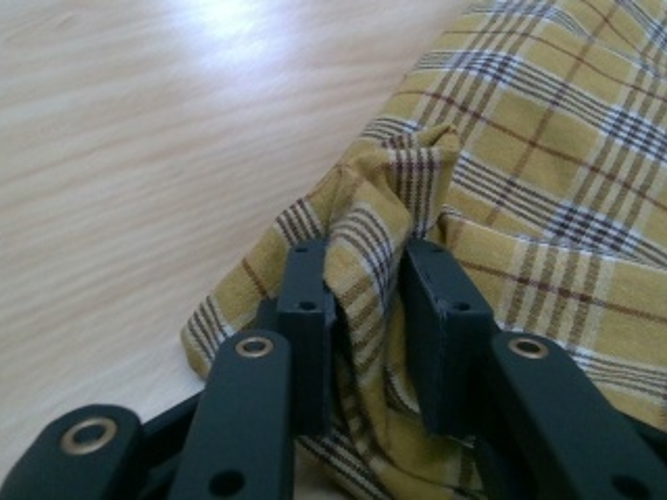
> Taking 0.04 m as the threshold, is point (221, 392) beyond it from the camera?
yes
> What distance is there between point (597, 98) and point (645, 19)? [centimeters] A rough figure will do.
7 cm
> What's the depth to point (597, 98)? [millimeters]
146 mm
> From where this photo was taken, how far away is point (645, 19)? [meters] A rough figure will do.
0.18 m
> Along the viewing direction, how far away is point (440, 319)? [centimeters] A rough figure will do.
7 cm
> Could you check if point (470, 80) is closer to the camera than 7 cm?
no
